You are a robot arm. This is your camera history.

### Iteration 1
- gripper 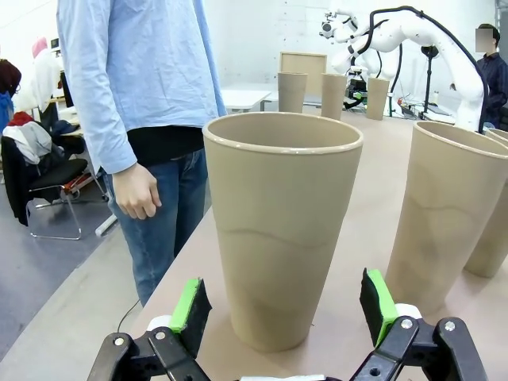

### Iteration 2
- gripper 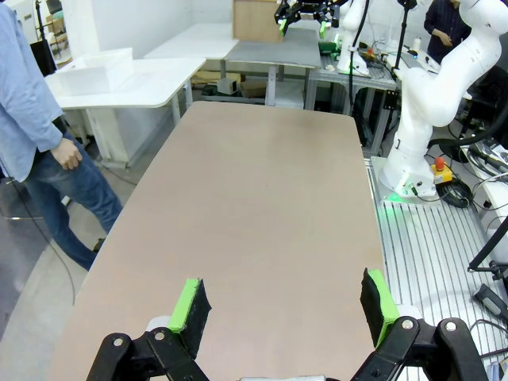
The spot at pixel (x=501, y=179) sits 31.4 in from the camera.
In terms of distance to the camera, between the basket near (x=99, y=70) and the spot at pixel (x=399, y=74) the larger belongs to the spot at pixel (x=399, y=74).
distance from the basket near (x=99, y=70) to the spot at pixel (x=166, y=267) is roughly 41.9 in
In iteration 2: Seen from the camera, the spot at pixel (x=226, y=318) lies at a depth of 18.3 in.
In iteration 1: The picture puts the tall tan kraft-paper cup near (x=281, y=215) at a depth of 5.1 in.
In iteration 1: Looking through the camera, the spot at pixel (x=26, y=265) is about 56.1 in away.
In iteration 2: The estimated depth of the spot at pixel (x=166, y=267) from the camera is 21.1 in.
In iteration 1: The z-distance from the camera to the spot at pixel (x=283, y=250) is 5.6 in.
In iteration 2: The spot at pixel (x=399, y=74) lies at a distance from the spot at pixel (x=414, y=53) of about 33.3 in.
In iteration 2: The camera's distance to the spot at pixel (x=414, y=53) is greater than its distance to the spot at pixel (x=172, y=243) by 65.8 in.
